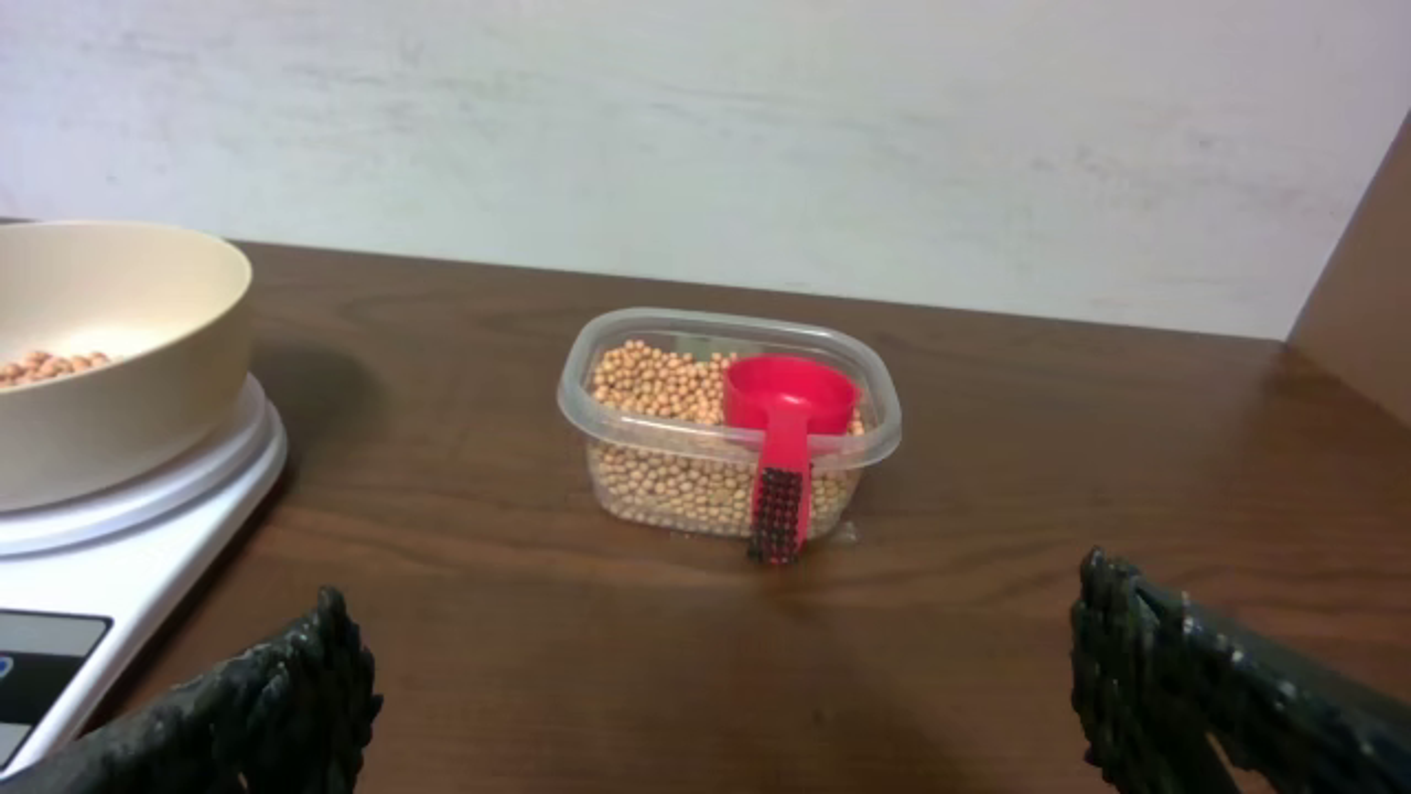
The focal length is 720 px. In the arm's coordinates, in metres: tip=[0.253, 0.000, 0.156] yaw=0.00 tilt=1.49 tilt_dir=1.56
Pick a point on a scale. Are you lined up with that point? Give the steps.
Scale: at (111, 552)
Spot straight below the gripper: below the image
Gap right in the image: about -0.216 m
Gap up in the image: about 0.144 m
Image right, in the arm's axes = (cos(yaw), sin(yaw)) = (cos(0.00), sin(0.00)) = (1.000, 0.000)
Image up, in the arm's axes = (-sin(yaw), cos(yaw)) = (0.000, 1.000)
Move = gap right * image right + gap up * image up = -0.216 * (1.000, 0.000) + 0.144 * (0.000, 1.000) = (-0.216, 0.144) m
Target = tip + move = (0.253, 0.000) + (-0.216, 0.144) = (0.037, 0.144) m
Length of the move = sqrt((-0.216)^2 + 0.144^2) = 0.260 m
Lined up (within 0.02 m)? 0.260 >= 0.02, so no
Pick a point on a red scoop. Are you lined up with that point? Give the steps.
Red scoop: at (777, 409)
Spot straight below the gripper: below the image
Gap right in the image: about 0.042 m
Gap up in the image: about 0.208 m
Image right, in the arm's axes = (cos(yaw), sin(yaw)) = (cos(0.00), sin(0.00)) = (1.000, 0.000)
Image up, in the arm's axes = (-sin(yaw), cos(yaw)) = (0.000, 1.000)
Move = gap right * image right + gap up * image up = 0.042 * (1.000, 0.000) + 0.208 * (0.000, 1.000) = (0.042, 0.208) m
Target = tip + move = (0.253, 0.000) + (0.042, 0.208) = (0.295, 0.208) m
Length of the move = sqrt(0.042^2 + 0.208^2) = 0.212 m
Lined up (within 0.02 m)? 0.212 >= 0.02, so no
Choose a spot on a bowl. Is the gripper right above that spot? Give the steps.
Bowl: at (128, 290)
Spot straight below the gripper: below the image
Gap right in the image: about -0.280 m
Gap up in the image: about 0.268 m
Image right, in the arm's axes = (cos(yaw), sin(yaw)) = (cos(0.00), sin(0.00)) = (1.000, 0.000)
Image up, in the arm's axes = (-sin(yaw), cos(yaw)) = (0.000, 1.000)
Move = gap right * image right + gap up * image up = -0.280 * (1.000, 0.000) + 0.268 * (0.000, 1.000) = (-0.280, 0.268) m
Target = tip + move = (0.253, 0.000) + (-0.280, 0.268) = (-0.027, 0.268) m
Length of the move = sqrt((-0.280)^2 + 0.268^2) = 0.388 m
Lined up (within 0.02 m)? 0.388 >= 0.02, so no
